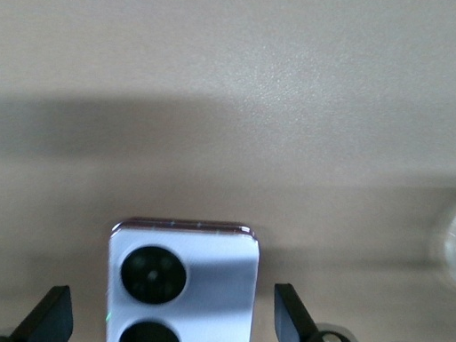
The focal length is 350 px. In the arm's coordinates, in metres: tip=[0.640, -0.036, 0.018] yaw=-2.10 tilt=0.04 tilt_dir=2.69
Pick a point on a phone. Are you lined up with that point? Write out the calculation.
Phone: at (182, 293)
Going straight down, the gripper lands at: (174, 282)
Gap right in the image: about 0.005 m
Gap up in the image: about -0.006 m
Image right, in the arm's axes = (cos(yaw), sin(yaw)) = (cos(-2.10), sin(-2.10)) = (-0.505, -0.863)
Image up, in the arm's axes = (-sin(yaw), cos(yaw)) = (0.863, -0.505)
Move = gap right * image right + gap up * image up = 0.005 * (-0.505, -0.863) + (-0.006) * (0.863, -0.505) = (-0.008, -0.001) m
Target = tip + move = (0.640, -0.036) + (-0.008, -0.001) = (0.632, -0.037) m
Distance to move = sqrt((-0.008)^2 + (-0.001)^2) = 0.008 m
Lined up (within 0.02 m)? 0.008 < 0.02, so yes
